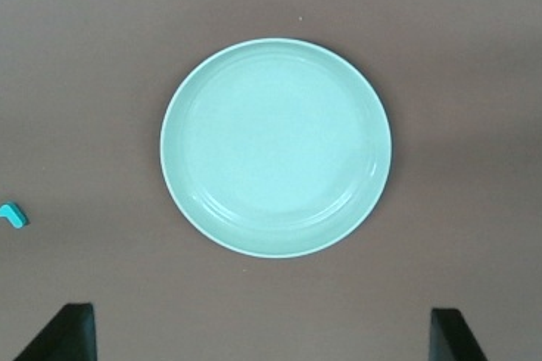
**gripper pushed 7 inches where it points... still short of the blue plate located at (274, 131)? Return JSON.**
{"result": true}

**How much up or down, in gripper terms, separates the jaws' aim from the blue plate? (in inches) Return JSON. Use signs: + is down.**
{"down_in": -0.1}

